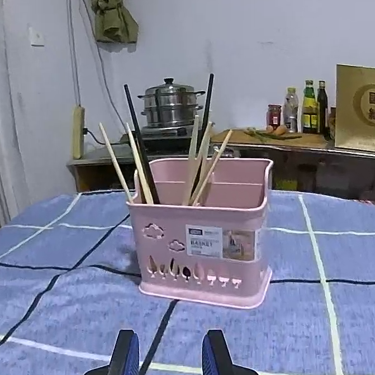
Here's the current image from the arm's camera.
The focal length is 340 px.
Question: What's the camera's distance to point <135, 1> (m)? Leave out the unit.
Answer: 1.705

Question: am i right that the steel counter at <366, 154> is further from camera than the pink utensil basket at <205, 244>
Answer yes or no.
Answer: Yes.

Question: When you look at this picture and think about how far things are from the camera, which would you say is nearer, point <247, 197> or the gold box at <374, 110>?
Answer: point <247, 197>

